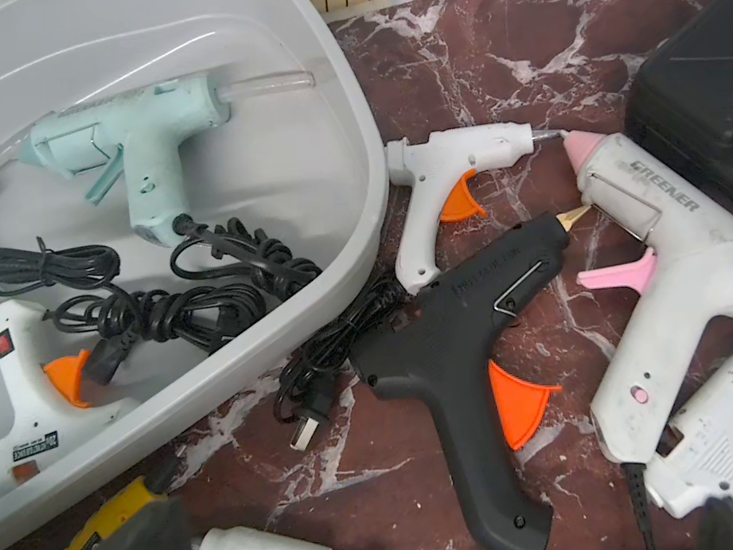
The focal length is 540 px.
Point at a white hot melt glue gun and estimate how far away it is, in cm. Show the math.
Location: (468, 151)
Endpoints: (401, 140), (486, 214)
Apparent span = √((486 - 401)² + (214 - 140)²) = 113 px
Real span ≈ 7.7 cm
Depth = focal length × real span / apparent span = 540 × 7.7 / 113 = 36.8 cm
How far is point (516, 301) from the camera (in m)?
0.32
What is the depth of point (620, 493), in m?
0.30
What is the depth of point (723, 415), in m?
0.28
